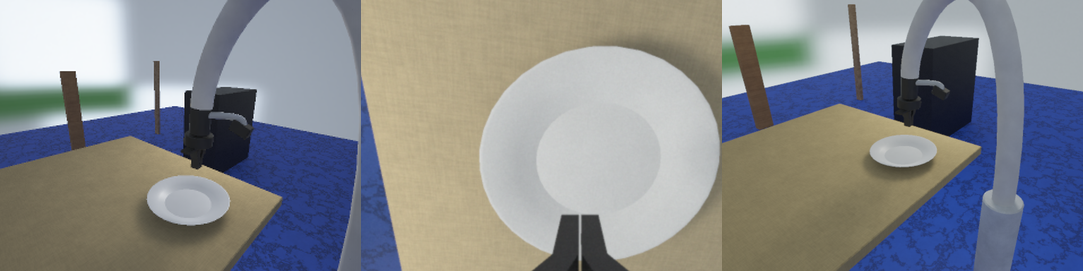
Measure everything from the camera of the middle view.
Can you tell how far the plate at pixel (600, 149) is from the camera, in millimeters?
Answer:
210 millimeters
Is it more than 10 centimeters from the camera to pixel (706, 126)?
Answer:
yes
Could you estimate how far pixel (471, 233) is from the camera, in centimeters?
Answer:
26.9 centimeters
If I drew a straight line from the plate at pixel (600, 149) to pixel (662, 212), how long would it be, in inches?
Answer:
3.6 inches
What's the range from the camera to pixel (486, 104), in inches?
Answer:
8.5 inches
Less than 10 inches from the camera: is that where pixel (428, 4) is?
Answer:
yes
